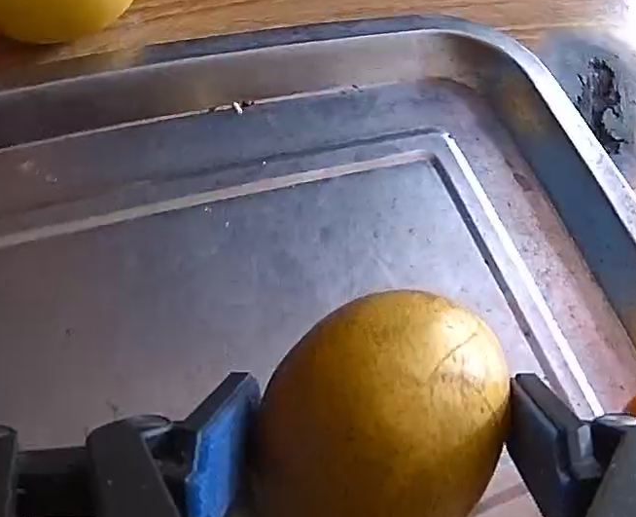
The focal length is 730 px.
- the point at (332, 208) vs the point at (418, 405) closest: The point at (418, 405).
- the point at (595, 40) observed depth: 11.7 inches.
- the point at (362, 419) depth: 4.8 inches.
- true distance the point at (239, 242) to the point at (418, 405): 4.0 inches.
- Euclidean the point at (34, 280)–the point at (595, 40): 10.0 inches.
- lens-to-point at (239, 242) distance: 8.3 inches.
